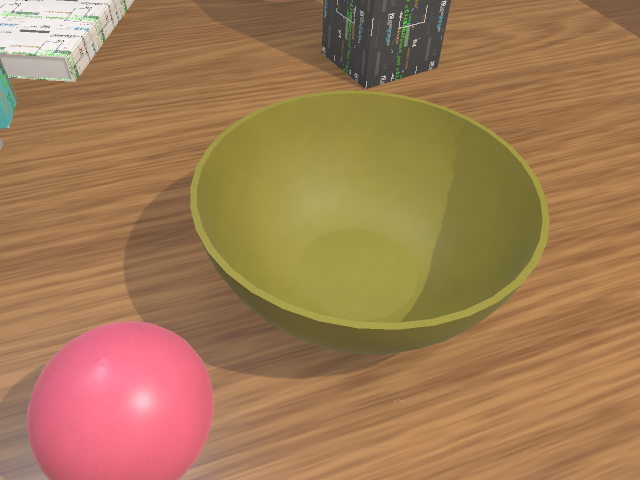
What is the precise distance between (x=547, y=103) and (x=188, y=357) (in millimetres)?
362

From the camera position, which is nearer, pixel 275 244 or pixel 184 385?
pixel 184 385

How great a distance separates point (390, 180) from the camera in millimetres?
325

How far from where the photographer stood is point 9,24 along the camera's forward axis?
45.2 cm

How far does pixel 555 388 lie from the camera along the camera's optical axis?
0.842 feet

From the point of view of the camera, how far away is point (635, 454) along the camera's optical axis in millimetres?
236

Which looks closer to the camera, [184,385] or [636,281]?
[184,385]

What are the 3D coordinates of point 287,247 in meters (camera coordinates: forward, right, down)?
(0.306, -0.018, 0.004)

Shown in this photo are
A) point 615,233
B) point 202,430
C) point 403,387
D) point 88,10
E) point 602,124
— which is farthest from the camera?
point 88,10

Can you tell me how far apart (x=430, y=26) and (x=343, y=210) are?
200mm

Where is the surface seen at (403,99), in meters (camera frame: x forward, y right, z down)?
(0.306, 0.047, -0.080)

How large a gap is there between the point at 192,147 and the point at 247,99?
7.2 cm

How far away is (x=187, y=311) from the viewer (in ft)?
0.921

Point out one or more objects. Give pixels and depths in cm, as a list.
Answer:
- ball (121, 406): 17.7 cm

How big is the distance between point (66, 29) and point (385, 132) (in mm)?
303

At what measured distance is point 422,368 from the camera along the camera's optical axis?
26.2 cm

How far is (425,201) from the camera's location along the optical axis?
317mm

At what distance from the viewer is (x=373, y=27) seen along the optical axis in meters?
0.402
